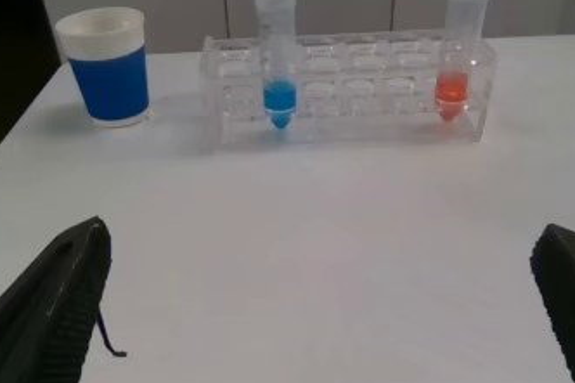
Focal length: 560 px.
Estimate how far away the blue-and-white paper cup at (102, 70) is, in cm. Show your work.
Real size ~ 10.5 cm
Edges: (98, 10), (107, 125)
Size in the image = sqrt((107 - 98)**2 + (125 - 10)**2) = 115 px
Distance from the camera = focal length * real size / size in the image = 560 * 10.5 / 115 = 51.1 cm
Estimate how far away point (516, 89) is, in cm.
55.9
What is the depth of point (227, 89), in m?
0.473
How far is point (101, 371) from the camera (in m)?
0.315
